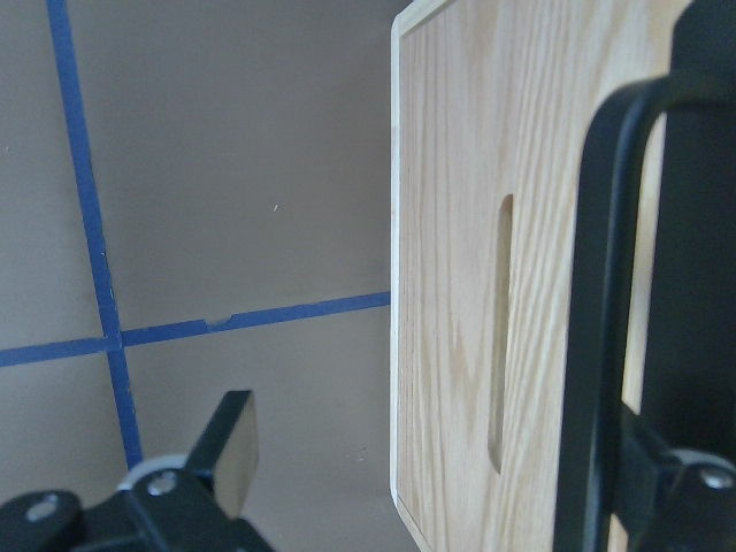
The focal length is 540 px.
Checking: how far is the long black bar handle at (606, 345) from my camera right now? Roughly 12.1 cm from the viewpoint.
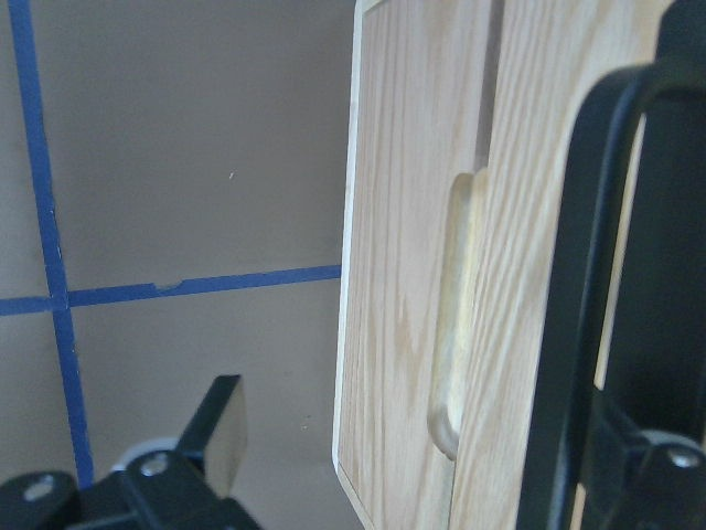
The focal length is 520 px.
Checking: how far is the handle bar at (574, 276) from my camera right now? Roughly 11.5 cm from the viewpoint.
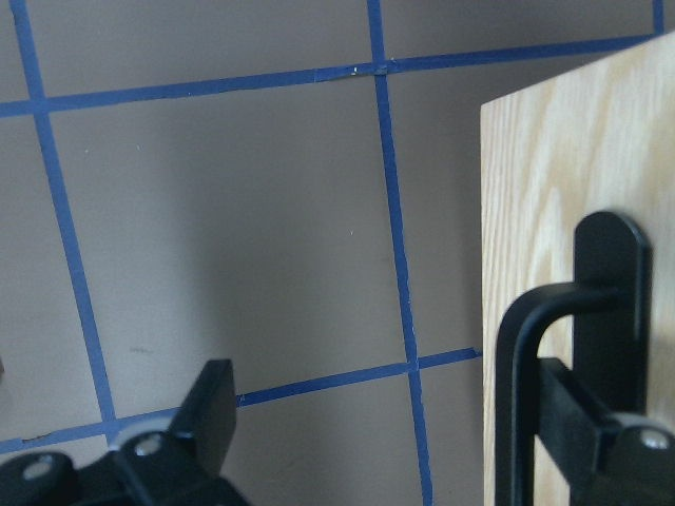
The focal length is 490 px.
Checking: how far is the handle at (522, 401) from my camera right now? Roughly 13.9 cm from the viewpoint.
